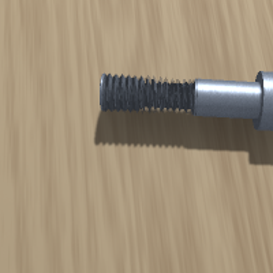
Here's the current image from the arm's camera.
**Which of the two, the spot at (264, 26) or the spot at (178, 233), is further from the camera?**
The spot at (264, 26)

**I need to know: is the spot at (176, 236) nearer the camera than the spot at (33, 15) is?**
Yes

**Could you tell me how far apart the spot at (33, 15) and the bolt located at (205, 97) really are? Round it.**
Approximately 12 centimeters

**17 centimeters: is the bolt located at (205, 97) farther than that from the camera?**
Yes

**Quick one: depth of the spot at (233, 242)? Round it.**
Approximately 21 centimeters

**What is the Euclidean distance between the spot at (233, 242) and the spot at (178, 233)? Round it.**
Approximately 3 centimeters

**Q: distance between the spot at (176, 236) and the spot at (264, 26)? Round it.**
Approximately 14 centimeters

